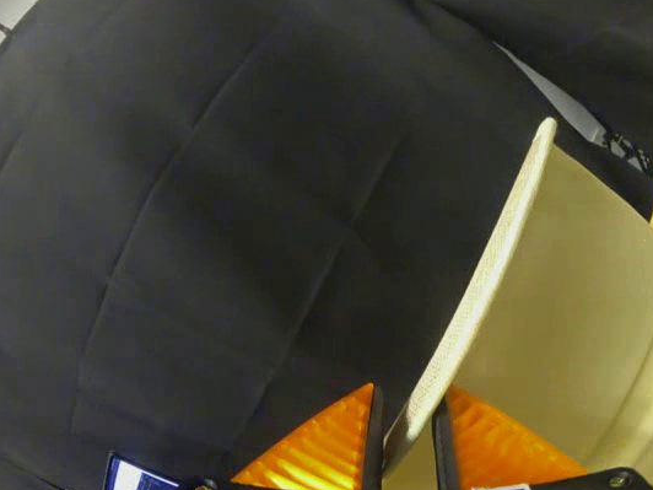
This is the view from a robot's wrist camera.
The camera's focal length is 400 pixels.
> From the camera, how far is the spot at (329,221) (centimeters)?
It's about 77.5 cm away.
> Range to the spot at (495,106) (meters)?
About 0.800 m from the camera.
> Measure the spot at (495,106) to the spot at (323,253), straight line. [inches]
The distance is about 21.1 in.
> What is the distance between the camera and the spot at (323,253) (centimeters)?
77.6 cm from the camera.
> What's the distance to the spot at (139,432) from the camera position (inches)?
Close to 29.0 in.
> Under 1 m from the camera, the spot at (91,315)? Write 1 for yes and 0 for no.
1
